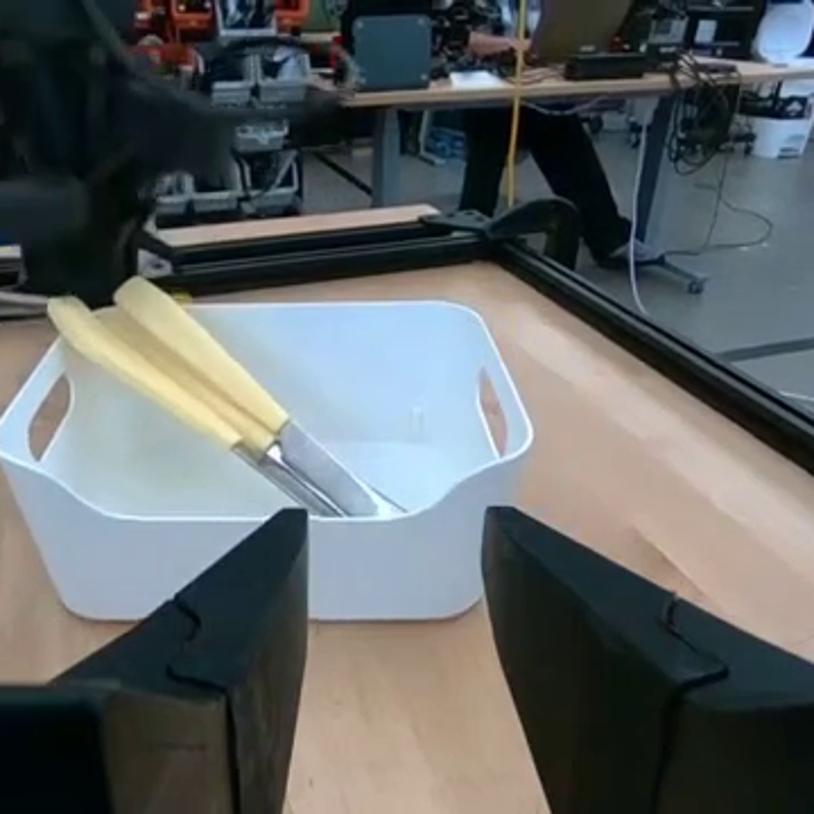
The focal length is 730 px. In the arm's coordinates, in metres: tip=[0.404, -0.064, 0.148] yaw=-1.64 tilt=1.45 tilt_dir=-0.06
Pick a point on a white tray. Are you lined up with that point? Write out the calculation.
White tray: pixel (376, 568)
Where the gripper would land if lowered vertically: below the picture
Error right in the picture ≈ 0.005 m
Error up in the picture ≈ 0.123 m
Picture right, in the arm's axes = (cos(yaw), sin(yaw)) = (cos(-1.64), sin(-1.64)) = (-0.069, -0.998)
Picture up, in the arm's axes = (-sin(yaw), cos(yaw)) = (0.998, -0.069)
Move = error right × picture right + error up × picture up = 0.005 × (-0.069, -0.998) + 0.123 × (0.998, -0.069) = (0.122, -0.013) m
Goal = tip + move = (0.404, -0.064) + (0.122, -0.013) = (0.526, -0.077) m
Length of the move = √(0.122² + (-0.013)²) = 0.123 m
Lined up (within 0.02 m)? 0.123 ≥ 0.02, so no
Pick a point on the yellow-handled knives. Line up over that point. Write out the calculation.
Yellow-handled knives: pixel (197, 387)
Where the gripper would land if lowered vertically: below the picture
Error right in the picture ≈ -0.069 m
Error up in the picture ≈ 0.203 m
Picture right, in the arm's axes = (cos(yaw), sin(yaw)) = (cos(-1.64), sin(-1.64)) = (-0.069, -0.998)
Picture up, in the arm's axes = (-sin(yaw), cos(yaw)) = (0.998, -0.069)
Move = error right × picture right + error up × picture up = -0.069 × (-0.069, -0.998) + 0.203 × (0.998, -0.069) = (0.207, 0.055) m
Goal = tip + move = (0.404, -0.064) + (0.207, 0.055) = (0.611, -0.009) m
Length of the move = √(0.207² + 0.055²) = 0.214 m
Lined up already (within 0.02 m)? 0.214 ≥ 0.02, so no
